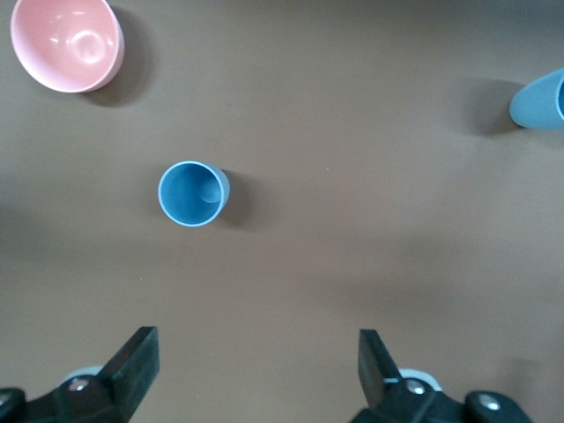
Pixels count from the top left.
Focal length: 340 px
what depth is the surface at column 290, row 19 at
Approximately 18 in.
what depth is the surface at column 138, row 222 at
Approximately 21 in.
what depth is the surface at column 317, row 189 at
Approximately 20 in.
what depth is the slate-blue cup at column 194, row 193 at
Approximately 20 in.
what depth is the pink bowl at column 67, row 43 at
Approximately 19 in.
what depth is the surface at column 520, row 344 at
Approximately 21 in.
